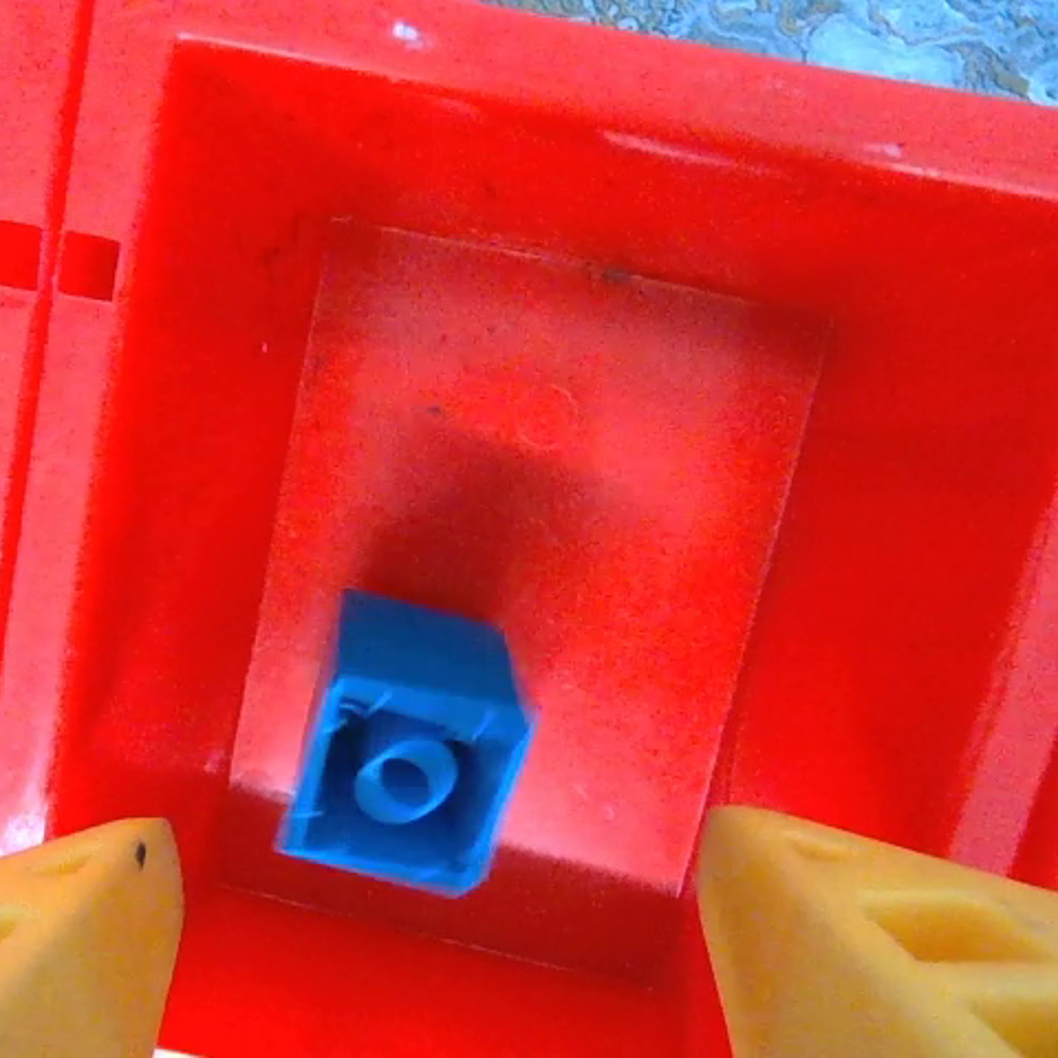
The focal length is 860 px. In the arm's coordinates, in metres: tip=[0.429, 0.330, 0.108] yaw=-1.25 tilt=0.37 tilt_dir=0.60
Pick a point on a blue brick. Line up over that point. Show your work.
Blue brick: at (402, 743)
Going straight down, the gripper lands at: (465, 738)
Gap right in the image ≈ -0.010 m
Gap up in the image ≈ -0.001 m
Image right, in the arm's axes = (cos(yaw), sin(yaw)) = (cos(-1.25), sin(-1.25)) = (0.315, -0.949)
Image up, in the arm's axes = (-sin(yaw), cos(yaw)) = (0.949, 0.315)
Move = gap right × image right + gap up × image up = -0.010 × (0.315, -0.949) + (-0.001) × (0.949, 0.315) = (-0.004, 0.009) m
Goal = tip + move = (0.429, 0.330) + (-0.004, 0.009) = (0.425, 0.339) m
Distance to move = √((-0.004)² + 0.009²) = 0.010 m
Lined up before moving (within 0.02 m)? 0.010 < 0.02, so yes
